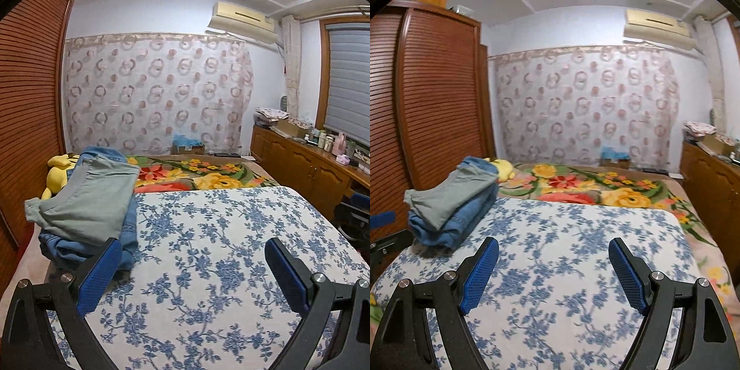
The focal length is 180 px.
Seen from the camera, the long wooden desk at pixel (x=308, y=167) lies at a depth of 1.36 metres.
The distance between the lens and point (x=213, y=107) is 2.01 metres.
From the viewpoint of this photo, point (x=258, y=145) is 2.15 metres away.
